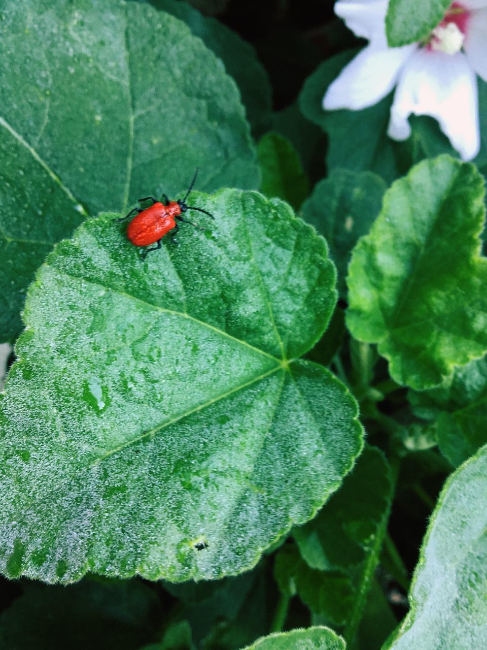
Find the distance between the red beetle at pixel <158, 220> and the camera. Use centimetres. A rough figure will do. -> 10
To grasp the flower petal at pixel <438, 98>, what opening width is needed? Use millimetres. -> 14
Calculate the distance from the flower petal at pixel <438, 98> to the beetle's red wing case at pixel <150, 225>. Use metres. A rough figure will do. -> 0.05
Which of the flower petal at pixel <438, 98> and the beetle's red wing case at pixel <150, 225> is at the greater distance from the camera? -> flower petal
